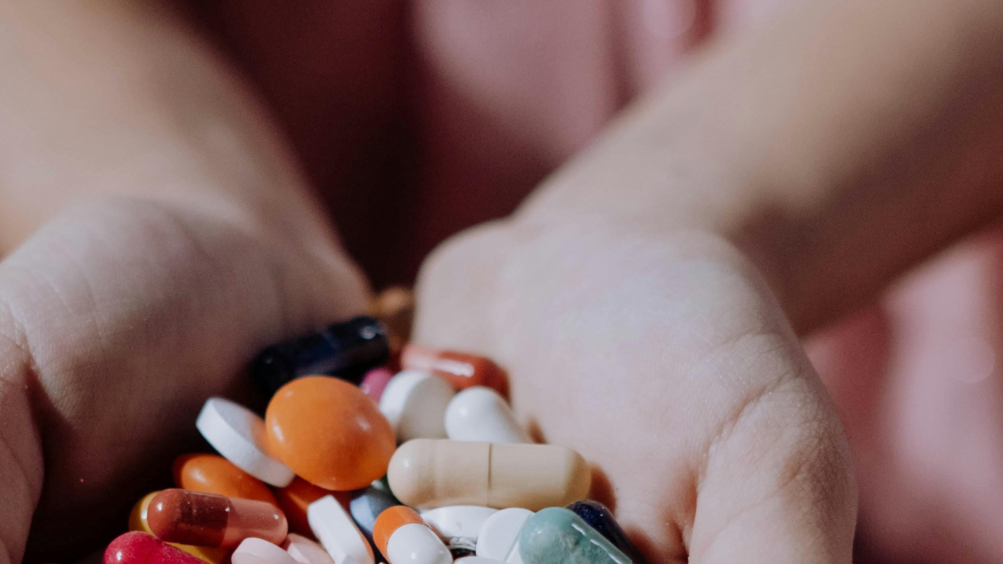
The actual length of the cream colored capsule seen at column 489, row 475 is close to 0.9 inches.
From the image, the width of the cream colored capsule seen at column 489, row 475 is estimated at 0.3 inches.
